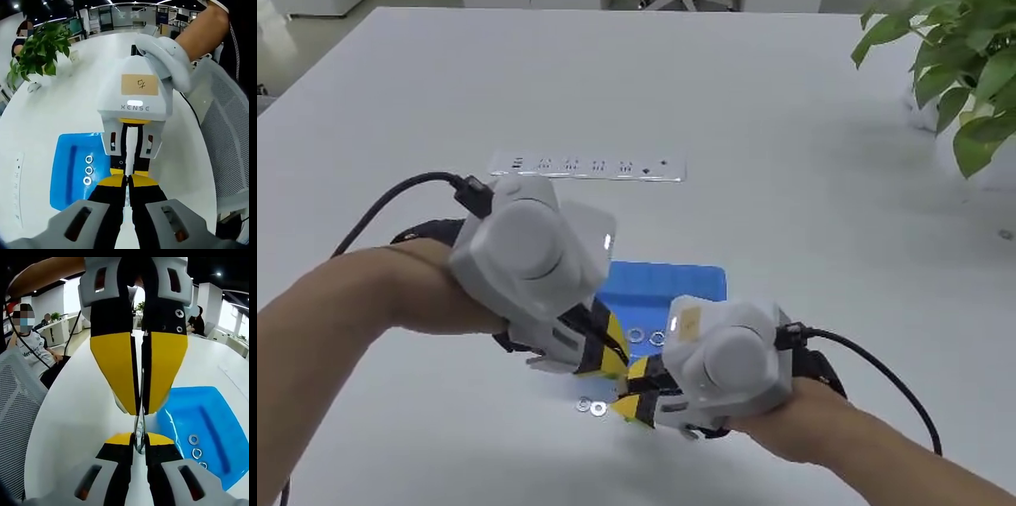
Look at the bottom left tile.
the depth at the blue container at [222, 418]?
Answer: Approximately 0.121 metres.
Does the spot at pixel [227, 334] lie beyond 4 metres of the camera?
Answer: Nope.
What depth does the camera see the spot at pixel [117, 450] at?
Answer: Approximately 0.071 metres.
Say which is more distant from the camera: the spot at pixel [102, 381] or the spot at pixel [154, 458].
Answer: The spot at pixel [102, 381].
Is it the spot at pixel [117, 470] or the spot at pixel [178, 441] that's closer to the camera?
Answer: The spot at pixel [117, 470].
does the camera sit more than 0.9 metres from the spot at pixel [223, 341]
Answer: Yep.
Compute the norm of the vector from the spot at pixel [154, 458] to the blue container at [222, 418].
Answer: Approximately 0.157 metres.
